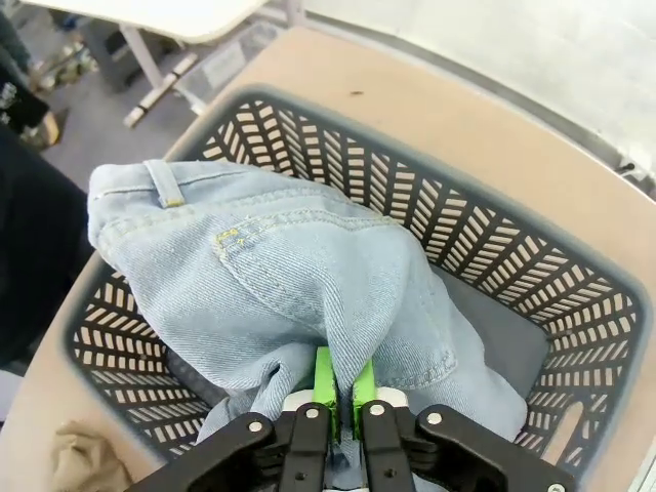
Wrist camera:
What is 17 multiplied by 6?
It is 102.
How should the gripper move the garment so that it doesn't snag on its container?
Keep a firm pinch on the fabric and lift it straight up until it clears the rim.
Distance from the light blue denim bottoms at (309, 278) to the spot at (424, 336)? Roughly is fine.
57 millimetres
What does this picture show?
A gripper with bright green tips is pinching a piece of light blue denim clothing over a dark slatted plastic basket on a table.
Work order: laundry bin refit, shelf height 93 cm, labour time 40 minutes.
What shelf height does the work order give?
The work order gives a shelf height of 93 cm.
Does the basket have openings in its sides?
Yes, its sides are full of small slots.
